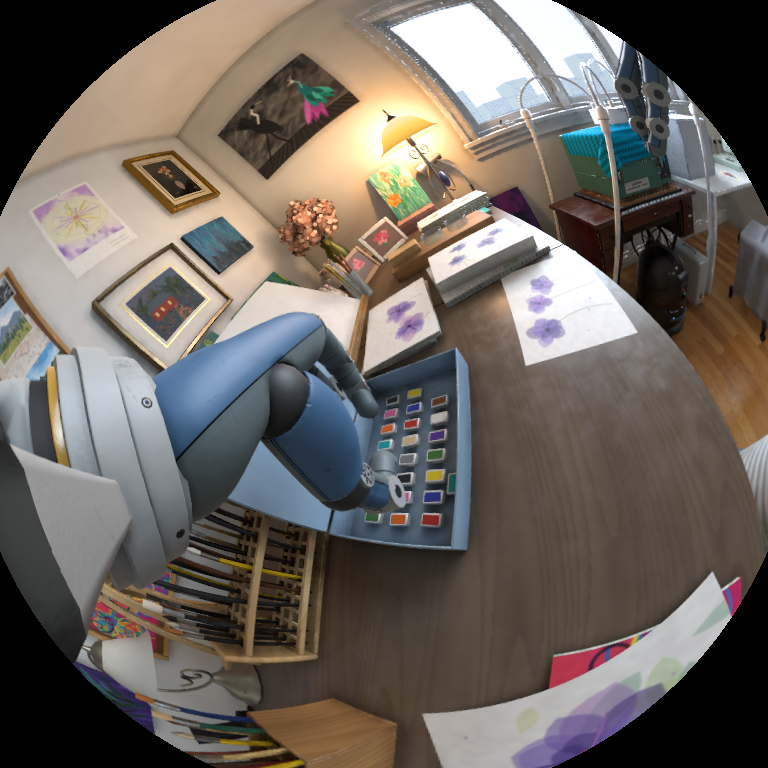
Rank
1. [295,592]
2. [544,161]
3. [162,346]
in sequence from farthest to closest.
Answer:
[544,161], [162,346], [295,592]

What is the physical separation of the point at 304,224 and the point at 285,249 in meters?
0.333

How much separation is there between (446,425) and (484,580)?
0.765 feet

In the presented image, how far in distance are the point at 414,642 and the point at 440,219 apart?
4.013ft

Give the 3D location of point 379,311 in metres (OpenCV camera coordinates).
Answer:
(-0.013, -0.216, 0.733)

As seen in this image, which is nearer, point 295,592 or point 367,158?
point 295,592

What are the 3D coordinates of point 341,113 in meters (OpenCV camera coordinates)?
(-0.224, -1.424, 0.762)

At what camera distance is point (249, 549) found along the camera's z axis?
0.286 meters

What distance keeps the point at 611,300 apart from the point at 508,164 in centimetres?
131.2

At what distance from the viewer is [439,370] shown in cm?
44.8

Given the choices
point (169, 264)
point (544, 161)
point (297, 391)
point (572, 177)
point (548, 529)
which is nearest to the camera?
point (297, 391)

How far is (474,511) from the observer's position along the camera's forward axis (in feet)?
0.902

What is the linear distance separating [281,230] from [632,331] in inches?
56.19

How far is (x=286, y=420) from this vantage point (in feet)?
0.354

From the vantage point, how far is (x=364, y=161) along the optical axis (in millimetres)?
1002

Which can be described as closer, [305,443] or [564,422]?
[305,443]

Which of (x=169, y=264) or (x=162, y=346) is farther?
(x=169, y=264)

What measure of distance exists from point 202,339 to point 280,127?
1.262 metres

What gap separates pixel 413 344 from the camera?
0.525m

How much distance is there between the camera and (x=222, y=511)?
0.293m

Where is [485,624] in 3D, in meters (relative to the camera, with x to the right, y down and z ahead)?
(0.112, 0.266, 0.172)

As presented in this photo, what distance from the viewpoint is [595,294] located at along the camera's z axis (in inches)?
12.37

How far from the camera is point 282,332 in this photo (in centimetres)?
13.0
